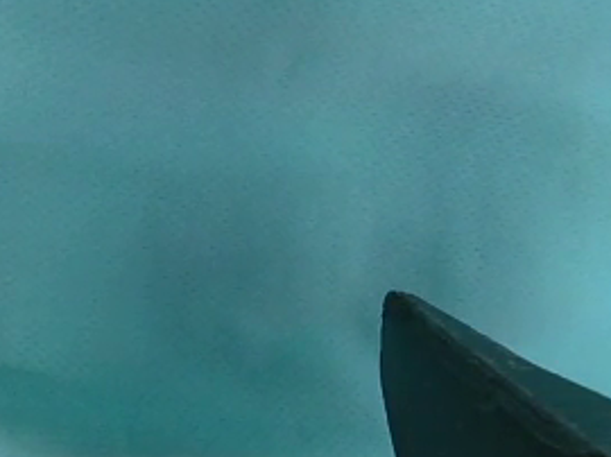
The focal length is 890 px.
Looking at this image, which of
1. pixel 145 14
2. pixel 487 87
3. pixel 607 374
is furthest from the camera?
pixel 607 374

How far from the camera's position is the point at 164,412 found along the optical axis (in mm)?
167

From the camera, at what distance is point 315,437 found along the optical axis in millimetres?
181

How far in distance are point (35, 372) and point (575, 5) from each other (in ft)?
0.375

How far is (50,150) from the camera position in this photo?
0.463 ft

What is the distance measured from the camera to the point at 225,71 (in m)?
0.146

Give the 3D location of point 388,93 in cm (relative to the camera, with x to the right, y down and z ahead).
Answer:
(1.4, -2.3, 15.8)

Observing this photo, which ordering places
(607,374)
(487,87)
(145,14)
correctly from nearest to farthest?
(145,14), (487,87), (607,374)

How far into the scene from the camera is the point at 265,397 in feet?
0.572

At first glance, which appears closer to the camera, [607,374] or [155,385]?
[155,385]

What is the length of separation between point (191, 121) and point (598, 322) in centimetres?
9.8

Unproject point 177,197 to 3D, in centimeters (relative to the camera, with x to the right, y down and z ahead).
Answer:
(-2.2, -0.5, 15.3)

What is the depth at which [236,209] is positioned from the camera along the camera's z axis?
0.518 ft

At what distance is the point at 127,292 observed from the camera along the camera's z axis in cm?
15.6

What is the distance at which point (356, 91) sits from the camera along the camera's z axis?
156mm

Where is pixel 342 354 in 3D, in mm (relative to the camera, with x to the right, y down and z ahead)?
(7, 24, 177)

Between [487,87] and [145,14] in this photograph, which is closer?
[145,14]

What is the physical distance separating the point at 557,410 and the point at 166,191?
7.7cm

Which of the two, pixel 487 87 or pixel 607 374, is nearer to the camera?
pixel 487 87

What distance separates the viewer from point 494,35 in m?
0.158

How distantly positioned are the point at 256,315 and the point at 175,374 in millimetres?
19

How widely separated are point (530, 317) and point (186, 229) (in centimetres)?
7.5
